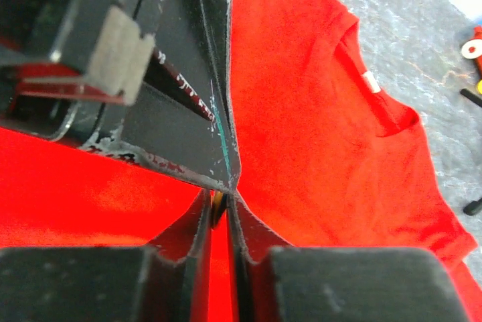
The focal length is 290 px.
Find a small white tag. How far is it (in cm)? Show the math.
Pixel: (368, 77)
Edge pixels: (365, 73), (378, 92)
Size in pixels = sqrt((378 - 365)^2 + (92 - 73)^2) = 23 px
Real size ≈ 2.7 cm
Depth = focal length * real size / size in pixels = 290 * 2.7 / 23 = 34.0 cm
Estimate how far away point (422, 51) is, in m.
0.419
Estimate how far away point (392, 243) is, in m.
0.321
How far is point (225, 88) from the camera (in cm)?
10.4
